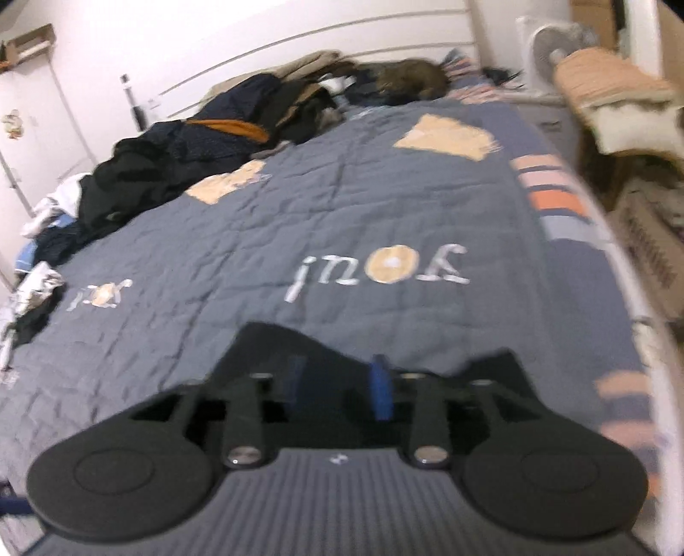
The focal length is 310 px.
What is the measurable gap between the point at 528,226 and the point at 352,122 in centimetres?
59.6

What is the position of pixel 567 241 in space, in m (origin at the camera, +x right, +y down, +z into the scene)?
(0.272, -0.055, 0.302)

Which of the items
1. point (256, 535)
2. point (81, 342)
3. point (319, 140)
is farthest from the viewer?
point (319, 140)

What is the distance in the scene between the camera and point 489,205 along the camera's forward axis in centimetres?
39.3

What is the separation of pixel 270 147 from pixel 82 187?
629 millimetres

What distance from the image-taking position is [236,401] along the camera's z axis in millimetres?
82

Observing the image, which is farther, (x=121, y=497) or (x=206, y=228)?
(x=206, y=228)

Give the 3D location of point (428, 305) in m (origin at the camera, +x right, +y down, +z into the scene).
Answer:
(0.089, 0.016, 0.301)

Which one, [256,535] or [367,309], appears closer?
[256,535]

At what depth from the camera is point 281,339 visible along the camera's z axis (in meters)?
0.232

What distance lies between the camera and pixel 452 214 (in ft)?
1.296

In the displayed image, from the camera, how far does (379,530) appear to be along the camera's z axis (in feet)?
0.119

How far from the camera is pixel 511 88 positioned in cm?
97.8

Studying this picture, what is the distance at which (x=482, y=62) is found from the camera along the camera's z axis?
3.520ft

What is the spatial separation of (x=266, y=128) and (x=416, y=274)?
2.057 feet

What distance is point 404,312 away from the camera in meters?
0.301

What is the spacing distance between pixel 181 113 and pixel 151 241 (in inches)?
56.24

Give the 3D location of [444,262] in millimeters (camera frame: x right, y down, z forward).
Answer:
(118, -28, 336)

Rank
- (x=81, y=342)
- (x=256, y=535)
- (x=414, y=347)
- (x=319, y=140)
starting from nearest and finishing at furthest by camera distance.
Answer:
1. (x=256, y=535)
2. (x=414, y=347)
3. (x=81, y=342)
4. (x=319, y=140)

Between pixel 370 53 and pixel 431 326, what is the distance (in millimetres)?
1365

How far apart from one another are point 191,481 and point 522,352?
26.8cm

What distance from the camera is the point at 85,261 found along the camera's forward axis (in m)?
0.630
